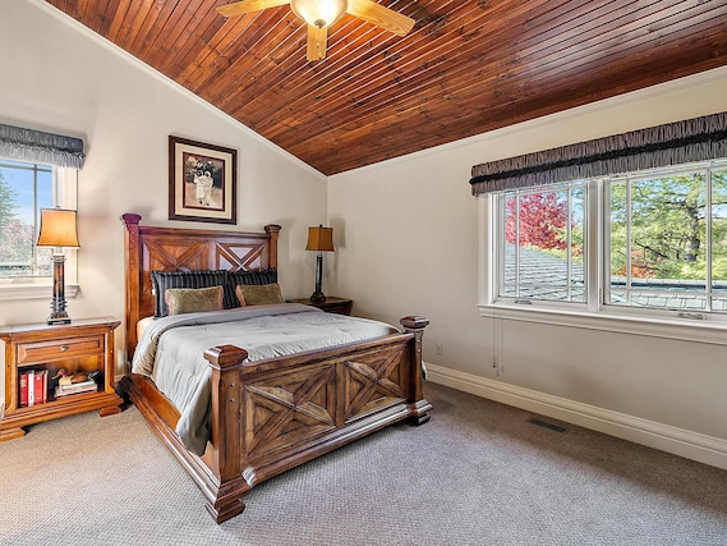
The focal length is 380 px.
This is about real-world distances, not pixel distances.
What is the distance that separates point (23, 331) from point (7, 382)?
1.24 feet

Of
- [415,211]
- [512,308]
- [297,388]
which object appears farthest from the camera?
[415,211]

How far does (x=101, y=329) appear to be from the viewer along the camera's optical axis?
299cm

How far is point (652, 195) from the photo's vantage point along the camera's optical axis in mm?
2772

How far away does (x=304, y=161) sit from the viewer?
4839 millimetres

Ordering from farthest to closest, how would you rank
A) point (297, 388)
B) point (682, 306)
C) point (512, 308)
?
point (512, 308), point (682, 306), point (297, 388)

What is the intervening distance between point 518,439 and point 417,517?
1.20 metres

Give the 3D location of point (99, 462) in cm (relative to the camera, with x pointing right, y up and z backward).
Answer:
(-164, -117, -230)

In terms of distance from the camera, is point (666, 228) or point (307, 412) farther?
point (666, 228)

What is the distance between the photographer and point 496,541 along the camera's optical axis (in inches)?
68.9

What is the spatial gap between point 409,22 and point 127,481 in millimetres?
2926

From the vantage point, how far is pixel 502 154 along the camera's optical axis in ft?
11.2

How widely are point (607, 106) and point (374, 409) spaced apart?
108 inches

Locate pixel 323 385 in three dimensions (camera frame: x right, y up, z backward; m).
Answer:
(-0.25, -0.71, -2.41)

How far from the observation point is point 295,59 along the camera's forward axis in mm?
3032

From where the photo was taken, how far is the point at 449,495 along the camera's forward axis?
81.7 inches

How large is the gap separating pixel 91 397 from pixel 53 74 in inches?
106

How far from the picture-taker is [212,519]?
1825mm

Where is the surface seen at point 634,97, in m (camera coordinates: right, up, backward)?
(1.86, 1.20, -2.71)

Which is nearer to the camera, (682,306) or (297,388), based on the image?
(297,388)

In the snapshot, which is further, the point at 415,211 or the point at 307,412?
the point at 415,211

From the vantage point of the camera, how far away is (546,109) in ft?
10.0

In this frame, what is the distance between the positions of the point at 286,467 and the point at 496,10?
2.90 metres
